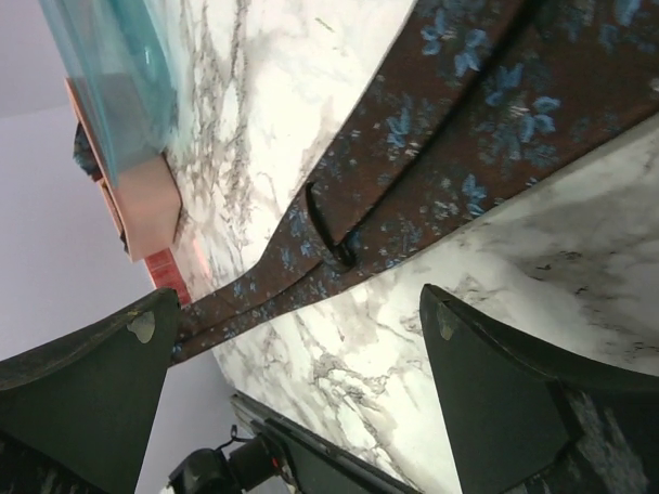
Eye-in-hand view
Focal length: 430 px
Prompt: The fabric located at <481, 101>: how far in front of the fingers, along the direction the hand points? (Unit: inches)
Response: Approximately 1.1 inches.

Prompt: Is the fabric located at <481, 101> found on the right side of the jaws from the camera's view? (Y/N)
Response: Y

